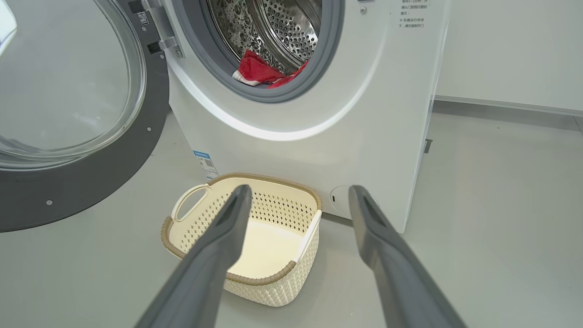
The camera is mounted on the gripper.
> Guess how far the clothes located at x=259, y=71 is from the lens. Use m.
0.545 metres
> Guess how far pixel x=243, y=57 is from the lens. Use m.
0.562 metres
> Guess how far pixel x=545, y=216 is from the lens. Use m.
0.506 metres
